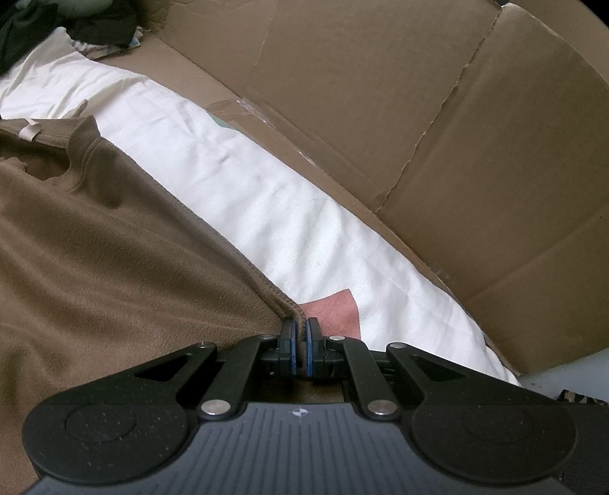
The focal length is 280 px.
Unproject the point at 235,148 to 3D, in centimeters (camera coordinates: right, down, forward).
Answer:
(-5.5, -9.5, 22.2)

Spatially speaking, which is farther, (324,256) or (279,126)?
(279,126)

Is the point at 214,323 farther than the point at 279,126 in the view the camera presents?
No

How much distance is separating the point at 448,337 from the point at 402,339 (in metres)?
0.041

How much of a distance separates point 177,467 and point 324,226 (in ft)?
0.594

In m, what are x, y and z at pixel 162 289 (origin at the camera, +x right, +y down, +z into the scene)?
(-0.064, 0.012, 0.122)

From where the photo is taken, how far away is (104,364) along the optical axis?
0.096 metres

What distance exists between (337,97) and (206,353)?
0.741 ft

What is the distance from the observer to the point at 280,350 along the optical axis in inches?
3.73

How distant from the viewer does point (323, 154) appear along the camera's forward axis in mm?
259

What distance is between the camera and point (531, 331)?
183 mm

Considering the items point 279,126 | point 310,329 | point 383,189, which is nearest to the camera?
point 310,329

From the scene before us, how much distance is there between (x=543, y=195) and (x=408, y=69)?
0.125 meters

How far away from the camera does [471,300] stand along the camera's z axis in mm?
222

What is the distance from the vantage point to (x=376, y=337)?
16.6 cm

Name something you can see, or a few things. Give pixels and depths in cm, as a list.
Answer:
- cardboard wall (418, 114): 17.3 cm

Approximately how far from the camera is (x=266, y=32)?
0.225 meters

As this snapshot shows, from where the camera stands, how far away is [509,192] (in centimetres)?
14.8
